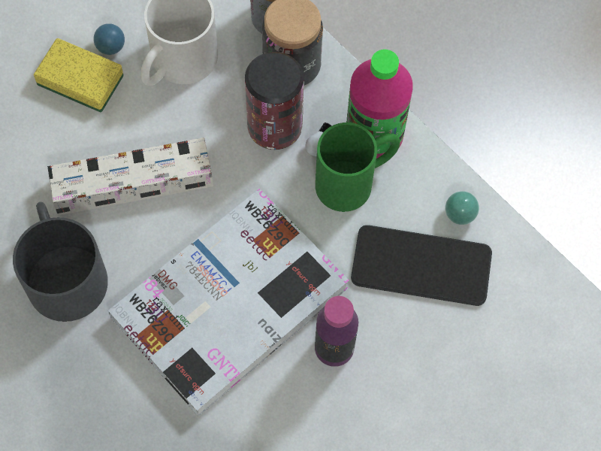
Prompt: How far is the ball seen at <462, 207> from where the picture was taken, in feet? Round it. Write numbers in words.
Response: Five feet.

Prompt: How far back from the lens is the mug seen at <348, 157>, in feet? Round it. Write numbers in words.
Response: Five feet.

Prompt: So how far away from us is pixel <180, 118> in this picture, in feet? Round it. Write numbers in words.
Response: Five feet.

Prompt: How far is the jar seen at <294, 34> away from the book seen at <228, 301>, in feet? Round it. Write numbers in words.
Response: One foot.

